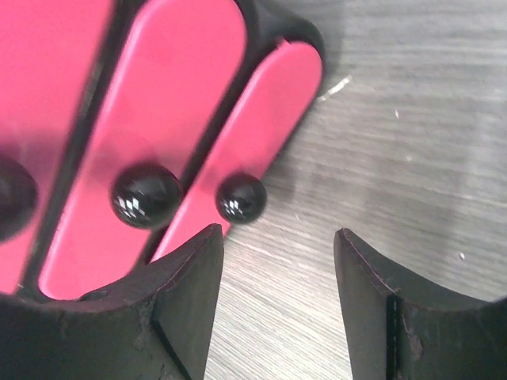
How far do I need to slide sideways to line up with the pink block at pixel (280,91) in mm? Tell me briefly. Close to 1 mm to the right.
if the hand moves 100 mm straight ahead, does it still fall short of the pink block at pixel (280,91)
True or false? false
